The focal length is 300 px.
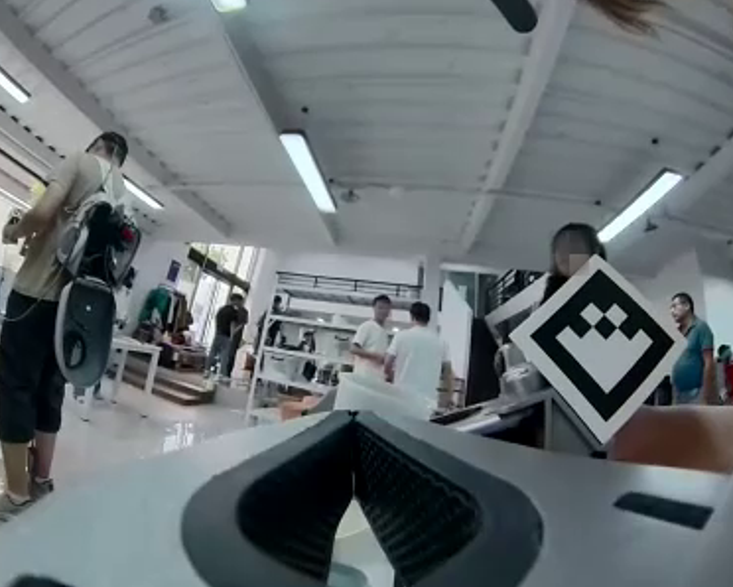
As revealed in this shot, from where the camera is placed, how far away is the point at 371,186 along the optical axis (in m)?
3.130

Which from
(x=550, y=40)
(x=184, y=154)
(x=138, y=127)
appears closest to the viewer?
(x=550, y=40)

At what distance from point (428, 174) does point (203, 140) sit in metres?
2.448

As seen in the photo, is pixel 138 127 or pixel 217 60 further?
pixel 138 127

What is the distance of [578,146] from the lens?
215.4cm

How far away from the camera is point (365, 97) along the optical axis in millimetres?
2050

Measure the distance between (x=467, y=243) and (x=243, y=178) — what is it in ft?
10.121

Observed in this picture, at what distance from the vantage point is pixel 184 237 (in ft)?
15.530

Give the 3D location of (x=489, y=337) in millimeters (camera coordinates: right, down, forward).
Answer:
(3522, 1298, 8235)

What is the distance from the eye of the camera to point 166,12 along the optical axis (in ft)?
4.160

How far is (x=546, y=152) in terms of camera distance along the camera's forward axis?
2313 mm

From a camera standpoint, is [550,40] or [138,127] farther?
[138,127]

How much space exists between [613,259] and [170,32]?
5.991m

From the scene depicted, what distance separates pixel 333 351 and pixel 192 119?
3.168 m

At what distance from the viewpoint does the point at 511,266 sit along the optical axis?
4.269m

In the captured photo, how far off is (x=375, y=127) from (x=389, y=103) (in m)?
0.298

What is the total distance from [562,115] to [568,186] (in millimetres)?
1025

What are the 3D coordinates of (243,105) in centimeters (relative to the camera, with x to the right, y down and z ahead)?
(-108.2, -166.0, 219.5)

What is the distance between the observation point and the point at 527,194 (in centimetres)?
280.4

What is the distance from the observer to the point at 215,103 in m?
2.167

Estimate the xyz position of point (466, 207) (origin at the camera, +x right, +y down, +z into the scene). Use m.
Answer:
(1.220, -1.029, 3.437)

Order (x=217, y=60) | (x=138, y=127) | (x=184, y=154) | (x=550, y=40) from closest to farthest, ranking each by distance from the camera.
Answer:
(x=550, y=40) < (x=217, y=60) < (x=138, y=127) < (x=184, y=154)

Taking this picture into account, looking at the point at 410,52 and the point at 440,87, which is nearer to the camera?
the point at 410,52
